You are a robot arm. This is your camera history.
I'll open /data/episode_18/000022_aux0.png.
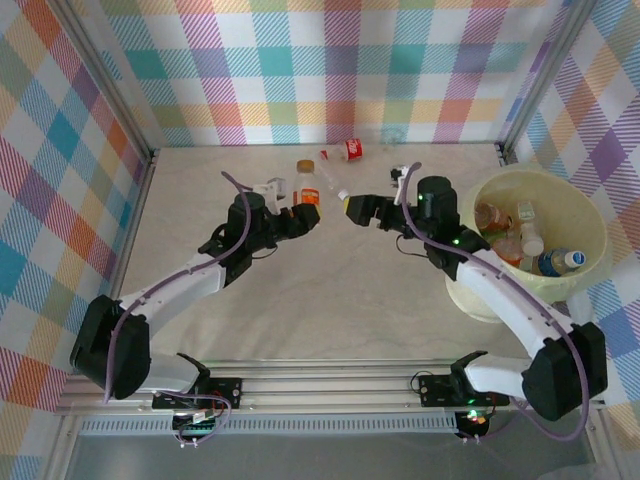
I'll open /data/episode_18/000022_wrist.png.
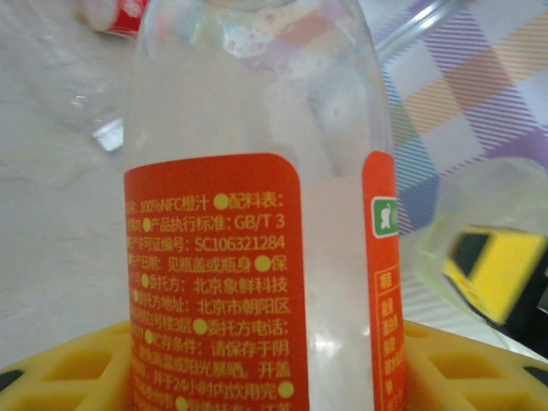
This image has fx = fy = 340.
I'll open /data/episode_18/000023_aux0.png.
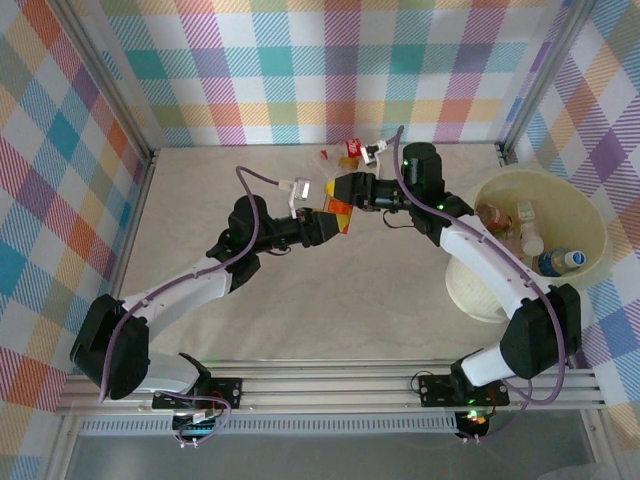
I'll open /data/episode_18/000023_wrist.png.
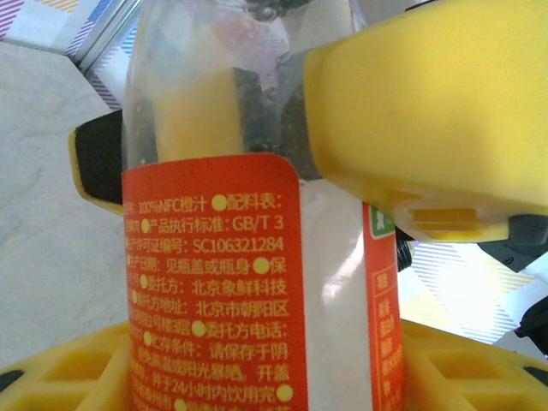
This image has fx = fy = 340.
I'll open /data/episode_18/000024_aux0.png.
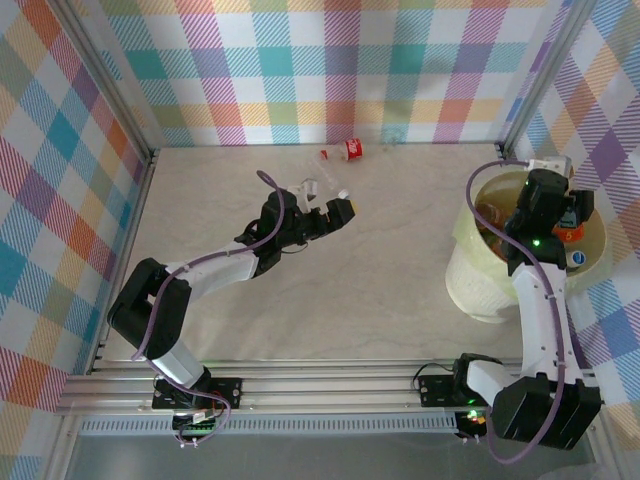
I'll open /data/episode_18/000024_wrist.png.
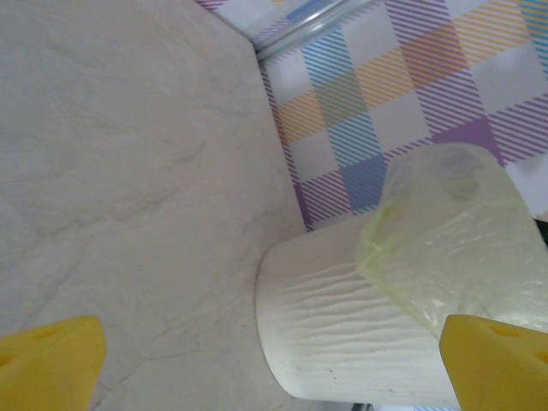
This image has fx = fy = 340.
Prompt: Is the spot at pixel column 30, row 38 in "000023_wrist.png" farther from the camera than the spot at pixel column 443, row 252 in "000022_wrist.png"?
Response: Yes.

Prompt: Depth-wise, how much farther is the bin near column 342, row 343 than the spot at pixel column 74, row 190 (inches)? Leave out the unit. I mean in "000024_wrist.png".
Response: 3.6

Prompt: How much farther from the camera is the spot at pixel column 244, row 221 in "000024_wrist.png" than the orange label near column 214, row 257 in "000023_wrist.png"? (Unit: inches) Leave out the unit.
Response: 16.1

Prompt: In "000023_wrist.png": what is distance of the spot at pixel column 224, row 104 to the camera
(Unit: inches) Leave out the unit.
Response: 2.0

